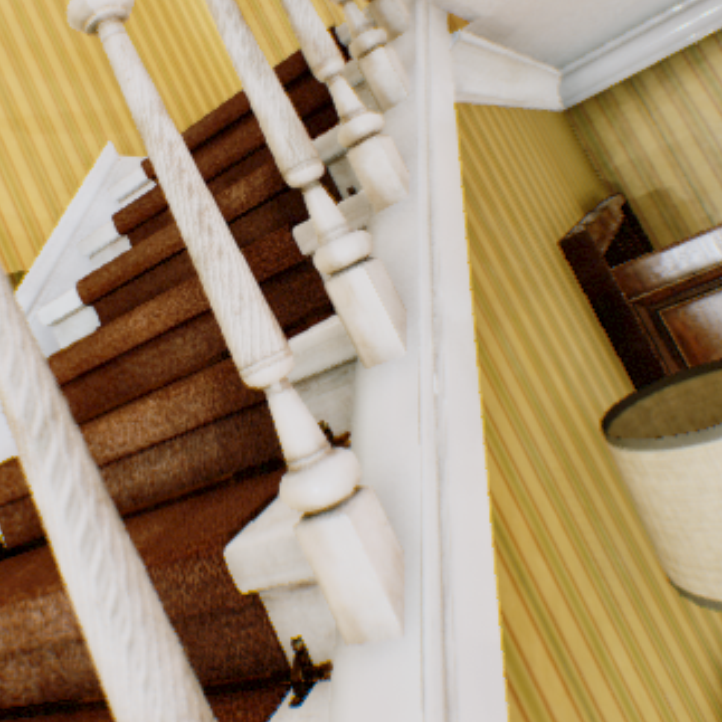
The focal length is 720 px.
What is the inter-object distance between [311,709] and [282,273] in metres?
0.96

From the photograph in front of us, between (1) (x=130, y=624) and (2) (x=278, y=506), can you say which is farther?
(2) (x=278, y=506)

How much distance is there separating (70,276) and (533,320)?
1.83m

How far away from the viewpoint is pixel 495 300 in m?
1.76

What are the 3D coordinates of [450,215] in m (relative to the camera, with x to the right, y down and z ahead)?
(0.18, -0.31, 1.53)

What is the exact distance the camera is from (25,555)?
6.05 ft

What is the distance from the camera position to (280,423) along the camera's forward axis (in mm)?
875

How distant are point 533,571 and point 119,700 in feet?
2.96

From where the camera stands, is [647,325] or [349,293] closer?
[349,293]

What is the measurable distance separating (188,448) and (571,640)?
31.8 inches

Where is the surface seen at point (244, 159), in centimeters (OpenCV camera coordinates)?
(-42, -73, 247)

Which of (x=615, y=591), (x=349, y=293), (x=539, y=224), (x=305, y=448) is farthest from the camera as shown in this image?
(x=539, y=224)

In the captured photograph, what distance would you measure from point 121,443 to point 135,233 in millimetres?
1369

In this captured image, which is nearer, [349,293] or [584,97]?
[349,293]

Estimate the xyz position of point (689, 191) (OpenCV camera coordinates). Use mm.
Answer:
(1820, -1002, 4313)

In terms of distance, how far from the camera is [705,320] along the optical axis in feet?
9.07

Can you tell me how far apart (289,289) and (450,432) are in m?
0.79

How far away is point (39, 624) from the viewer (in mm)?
1385

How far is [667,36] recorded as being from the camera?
4002 mm

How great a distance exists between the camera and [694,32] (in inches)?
156

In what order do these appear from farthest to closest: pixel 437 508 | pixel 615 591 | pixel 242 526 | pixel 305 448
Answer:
pixel 615 591
pixel 242 526
pixel 437 508
pixel 305 448

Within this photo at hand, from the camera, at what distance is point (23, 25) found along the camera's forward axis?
298 centimetres

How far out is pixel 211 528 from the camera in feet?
4.15
